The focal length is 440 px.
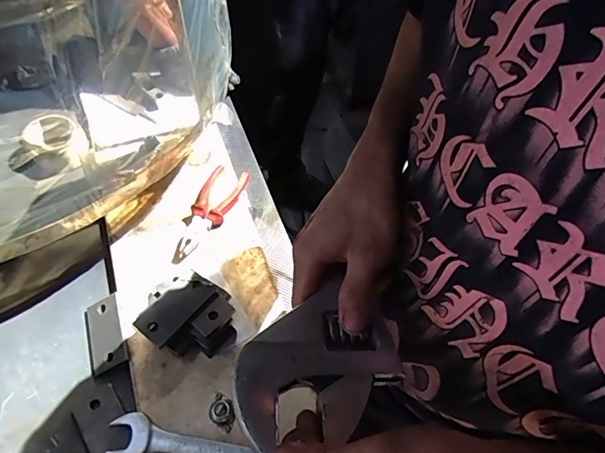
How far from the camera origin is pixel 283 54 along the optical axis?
3.025 ft

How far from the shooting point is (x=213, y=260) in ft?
2.161

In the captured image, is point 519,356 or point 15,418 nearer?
point 519,356

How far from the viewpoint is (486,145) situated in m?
0.251

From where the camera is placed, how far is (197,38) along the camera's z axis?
0.576m

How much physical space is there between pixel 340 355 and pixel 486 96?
0.188 metres

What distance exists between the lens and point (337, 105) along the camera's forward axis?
195.5cm

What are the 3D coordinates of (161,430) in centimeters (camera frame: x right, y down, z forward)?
(-16.4, 23.8, 52.7)

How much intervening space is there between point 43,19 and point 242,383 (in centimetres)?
35.0

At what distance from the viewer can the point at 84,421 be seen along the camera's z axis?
0.549 metres

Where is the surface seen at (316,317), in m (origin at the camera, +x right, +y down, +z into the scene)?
(0.011, 0.067, 0.325)

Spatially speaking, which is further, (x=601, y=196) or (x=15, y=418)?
(x=15, y=418)

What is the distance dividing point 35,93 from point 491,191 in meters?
0.414

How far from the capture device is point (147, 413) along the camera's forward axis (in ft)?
1.766

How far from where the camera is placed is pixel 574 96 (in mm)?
200

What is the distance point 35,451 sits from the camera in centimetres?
53.0

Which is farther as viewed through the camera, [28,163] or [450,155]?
[28,163]

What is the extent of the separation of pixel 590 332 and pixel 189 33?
52.5cm

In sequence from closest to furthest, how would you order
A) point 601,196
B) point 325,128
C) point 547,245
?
point 601,196, point 547,245, point 325,128

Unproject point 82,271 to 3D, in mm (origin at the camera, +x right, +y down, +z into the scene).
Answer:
(-319, 65, 663)

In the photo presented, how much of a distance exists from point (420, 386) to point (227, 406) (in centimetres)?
27.6

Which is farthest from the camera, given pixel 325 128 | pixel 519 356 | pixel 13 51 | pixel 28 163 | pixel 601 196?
pixel 325 128

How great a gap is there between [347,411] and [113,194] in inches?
17.01
